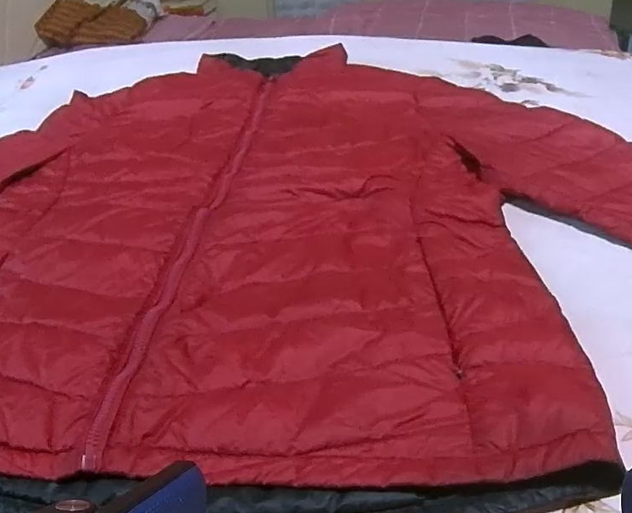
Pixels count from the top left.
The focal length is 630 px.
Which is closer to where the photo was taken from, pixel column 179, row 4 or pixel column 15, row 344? pixel column 15, row 344
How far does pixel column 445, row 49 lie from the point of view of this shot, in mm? approximately 835 millimetres
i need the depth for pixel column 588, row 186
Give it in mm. approximately 483 millimetres
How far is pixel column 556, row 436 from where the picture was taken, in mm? approximately 269 millimetres
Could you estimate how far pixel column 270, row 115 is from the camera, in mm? approximately 630 millimetres
